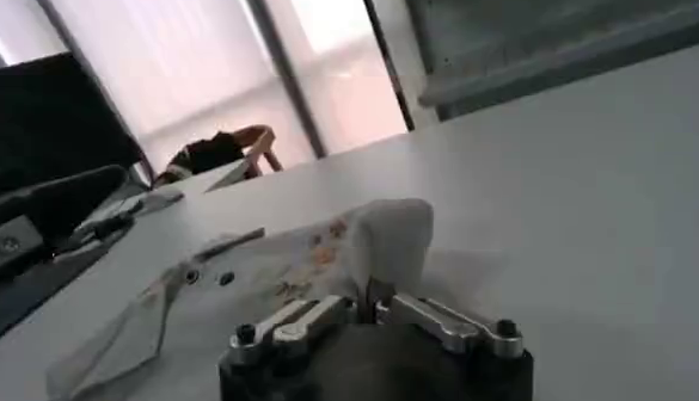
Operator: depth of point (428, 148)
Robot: Around 51.5 cm
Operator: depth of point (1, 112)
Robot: Around 90.5 cm
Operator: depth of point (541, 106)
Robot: Around 48.6 cm
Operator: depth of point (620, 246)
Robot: Around 22.5 cm
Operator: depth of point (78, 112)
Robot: Around 101.9 cm
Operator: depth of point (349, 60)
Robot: Around 174.2 cm
